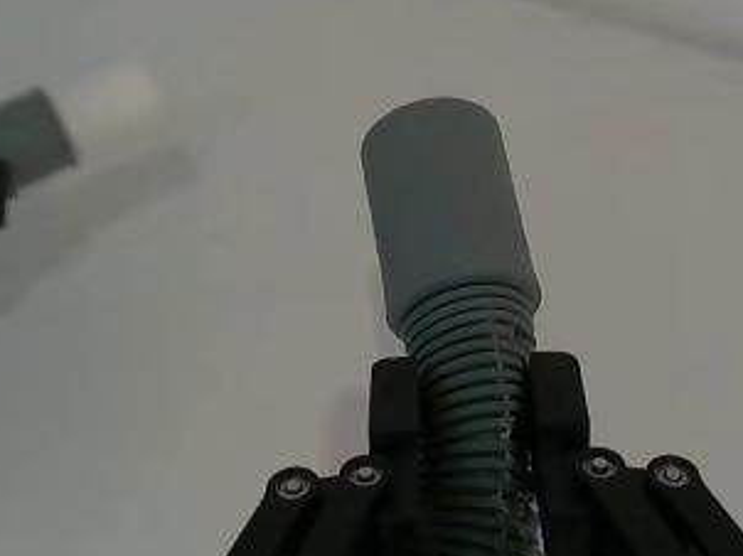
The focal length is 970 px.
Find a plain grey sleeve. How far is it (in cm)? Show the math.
Position in the image: (448, 210)
Edges: (373, 223), (516, 198)
Size in the image = sqrt((516 - 373)^2 + (223 - 198)^2) = 145 px
Actual size: about 2.9 cm
Depth = focal length * actual size / size in the image = 970 * 2.9 / 145 = 19.4 cm
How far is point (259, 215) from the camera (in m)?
0.336
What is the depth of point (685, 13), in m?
0.434
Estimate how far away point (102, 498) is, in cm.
26.8
